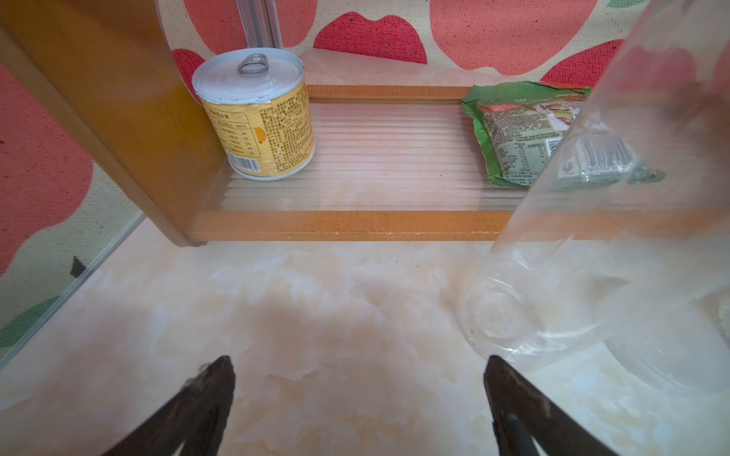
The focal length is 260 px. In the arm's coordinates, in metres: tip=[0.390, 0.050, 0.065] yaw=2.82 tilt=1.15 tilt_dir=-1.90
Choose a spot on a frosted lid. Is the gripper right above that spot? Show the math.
Frosted lid: at (270, 73)
Where the gripper would land: (358, 390)
Gap right in the image ≈ -0.063 m
Gap up in the image ≈ 0.168 m
Image right, in the arm's axes = (cos(yaw), sin(yaw)) = (cos(2.82), sin(2.82)) = (-0.949, 0.316)
Image up, in the arm's axes = (-sin(yaw), cos(yaw)) = (-0.316, -0.949)
Move = gap right × image right + gap up × image up = -0.063 × (-0.949, 0.316) + 0.168 × (-0.316, -0.949) = (0.007, -0.179) m
Goal = tip + move = (0.390, 0.050) + (0.007, -0.179) = (0.397, -0.129) m
Distance to move = √(0.007² + (-0.179)²) = 0.179 m
Lined up (within 0.02 m)? 0.179 ≥ 0.02, so no
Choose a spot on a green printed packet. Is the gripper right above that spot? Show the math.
Green printed packet: at (523, 114)
Where the gripper would land: (358, 390)
Gap right in the image ≈ 0.141 m
Gap up in the image ≈ 0.186 m
Image right, in the arm's axes = (cos(yaw), sin(yaw)) = (cos(2.82), sin(2.82)) = (-0.949, 0.316)
Image up, in the arm's axes = (-sin(yaw), cos(yaw)) = (-0.316, -0.949)
Move = gap right × image right + gap up × image up = 0.141 × (-0.949, 0.316) + 0.186 × (-0.316, -0.949) = (-0.193, -0.132) m
Goal = tip + move = (0.390, 0.050) + (-0.193, -0.132) = (0.197, -0.082) m
Distance to move = √((-0.193)² + (-0.132)²) = 0.234 m
Lined up (within 0.02 m)? 0.234 ≥ 0.02, so no
